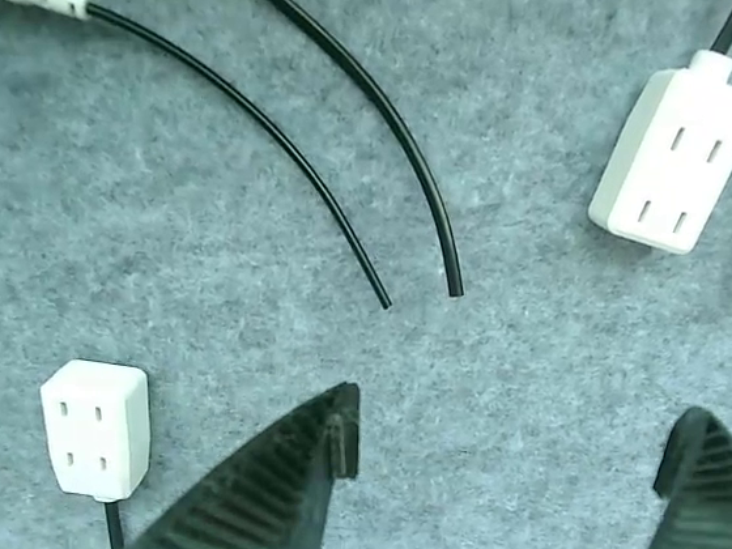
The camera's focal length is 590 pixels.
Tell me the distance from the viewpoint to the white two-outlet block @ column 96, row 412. ~206 mm
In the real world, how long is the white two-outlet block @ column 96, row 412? ~50 mm
